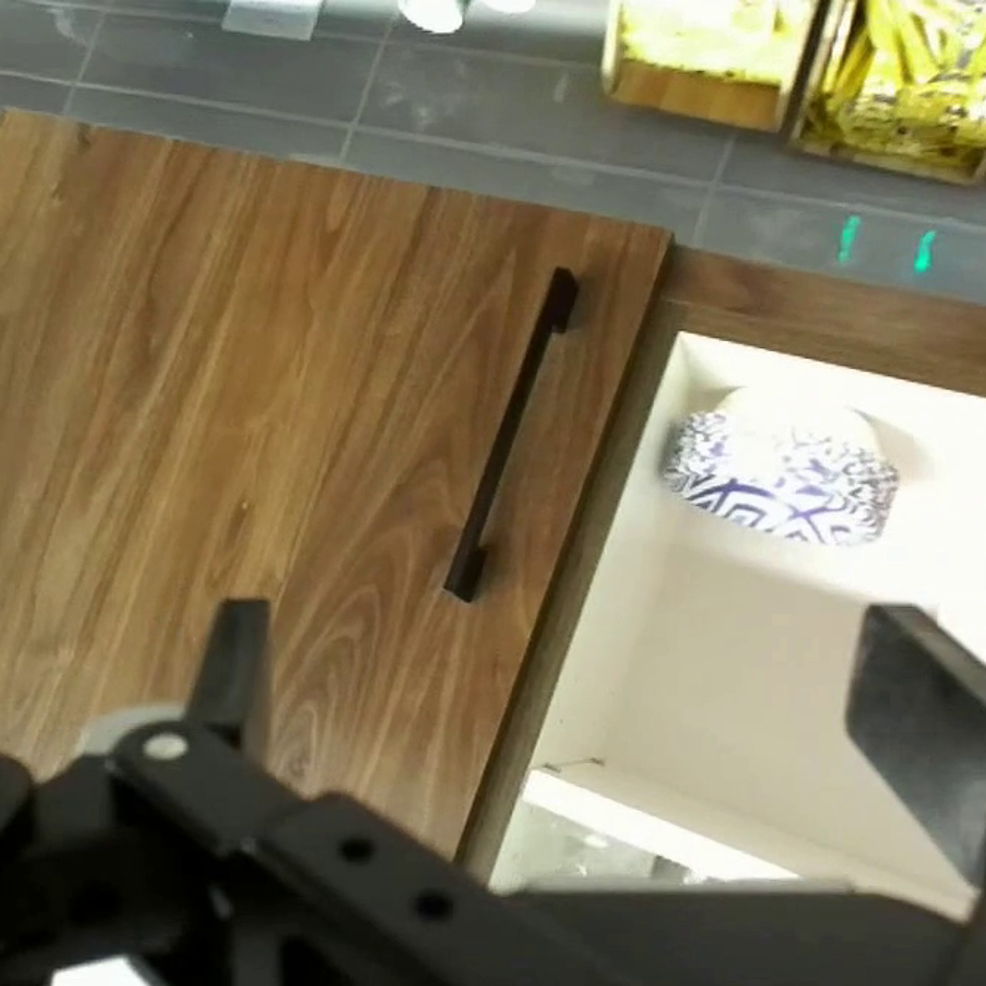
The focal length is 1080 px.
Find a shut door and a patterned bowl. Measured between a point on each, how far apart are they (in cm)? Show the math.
Shut door: pixel (231, 384), depth ≈ 79.5 cm
Patterned bowl: pixel (781, 473), depth ≈ 67.5 cm
Gap across the image ≈ 36.3 cm
Depth gap = 79.5 - 67.5 = 12.0 cm
Straight-line distance = sqrt(gap across the image^2 + depth gap^2) = sqrt(36.3^2 + 12.0^2) = 38.2 cm
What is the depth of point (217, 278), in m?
0.816
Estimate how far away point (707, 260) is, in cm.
67.5
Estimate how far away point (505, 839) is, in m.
0.683
